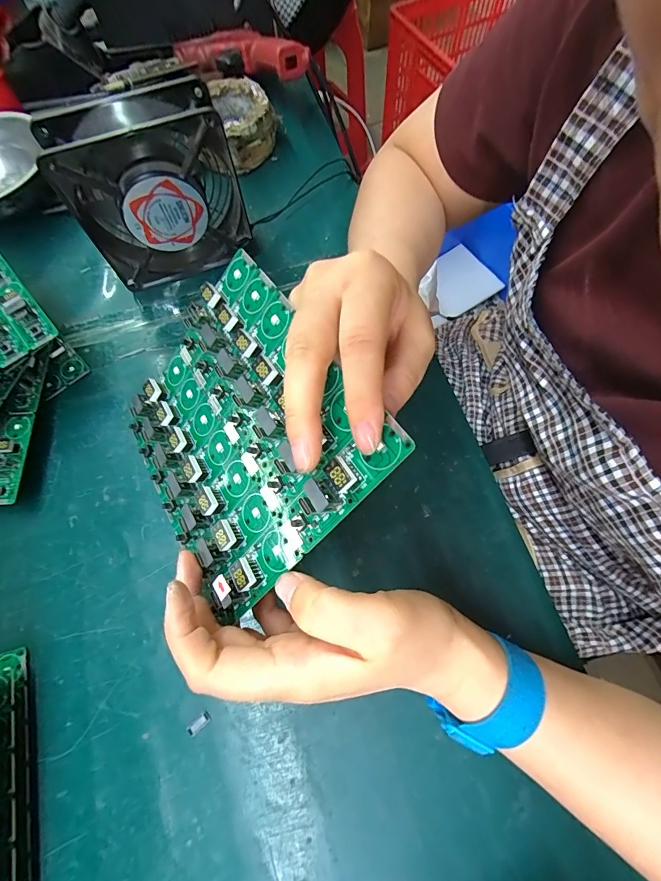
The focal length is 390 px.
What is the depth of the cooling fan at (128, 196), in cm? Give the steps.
Opposite edges: (115, 94), (168, 282)
True size ~ 15.2 cm
Size in pixels = sqrt((168 - 115)**2 + (282 - 94)**2) = 195 px
Distance from the camera = focal length * true size / size in pixels = 390 * 15.2 / 195 = 30.4 cm
